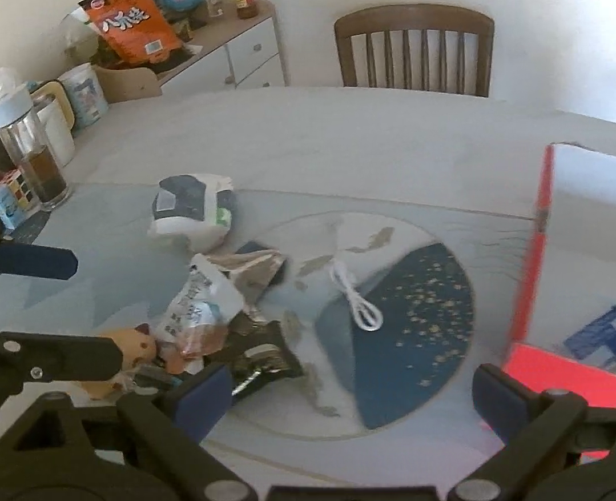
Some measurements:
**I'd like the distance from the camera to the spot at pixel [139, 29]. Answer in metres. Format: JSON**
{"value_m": 0.804}

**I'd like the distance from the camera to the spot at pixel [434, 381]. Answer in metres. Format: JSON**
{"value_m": 0.289}

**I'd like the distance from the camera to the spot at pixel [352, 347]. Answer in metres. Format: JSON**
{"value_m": 0.324}

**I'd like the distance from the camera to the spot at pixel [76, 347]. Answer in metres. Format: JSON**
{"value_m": 0.150}

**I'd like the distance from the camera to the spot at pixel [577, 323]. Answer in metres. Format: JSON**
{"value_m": 0.293}

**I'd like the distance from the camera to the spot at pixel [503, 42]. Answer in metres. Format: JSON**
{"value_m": 1.037}

